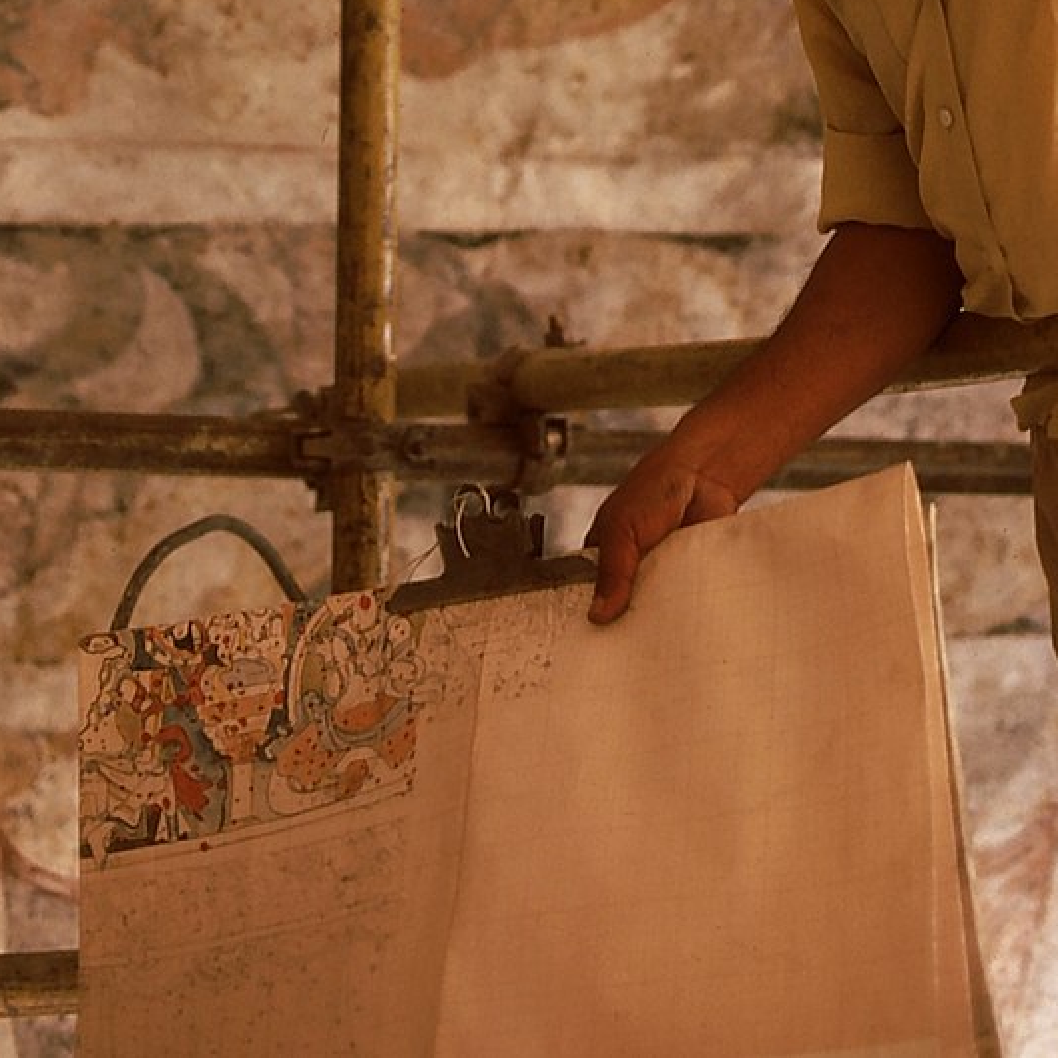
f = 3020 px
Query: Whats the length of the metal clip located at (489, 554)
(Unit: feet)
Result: 0.4
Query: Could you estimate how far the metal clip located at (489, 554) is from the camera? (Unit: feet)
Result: 5.9
